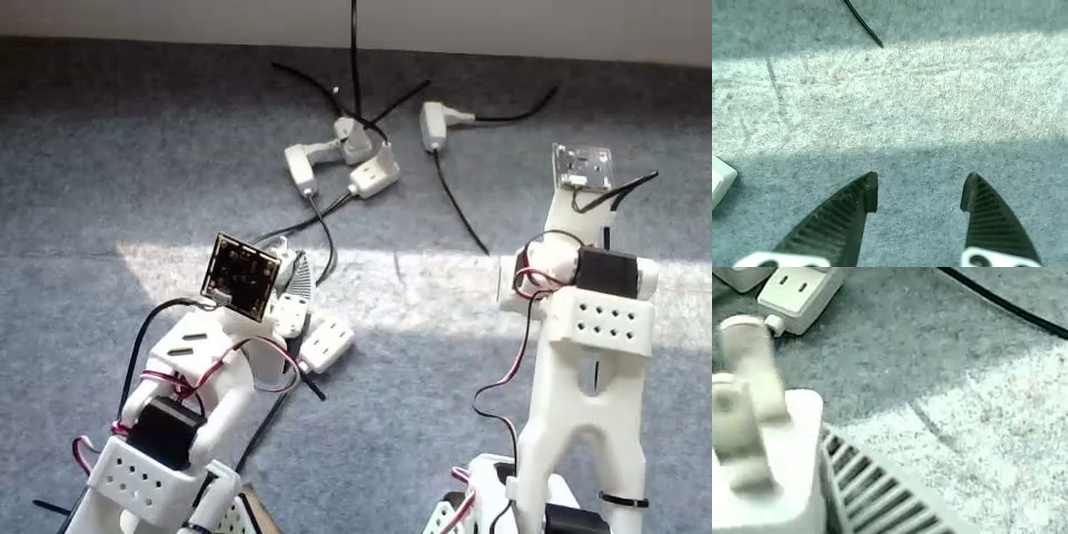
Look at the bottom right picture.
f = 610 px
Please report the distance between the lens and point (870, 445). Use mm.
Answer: about 283 mm
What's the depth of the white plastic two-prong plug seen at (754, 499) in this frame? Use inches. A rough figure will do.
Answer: about 3 in
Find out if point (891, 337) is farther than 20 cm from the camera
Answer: yep
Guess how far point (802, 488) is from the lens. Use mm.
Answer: about 88 mm
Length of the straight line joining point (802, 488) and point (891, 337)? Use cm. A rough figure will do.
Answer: about 24 cm
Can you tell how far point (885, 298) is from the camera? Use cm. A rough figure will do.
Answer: about 34 cm
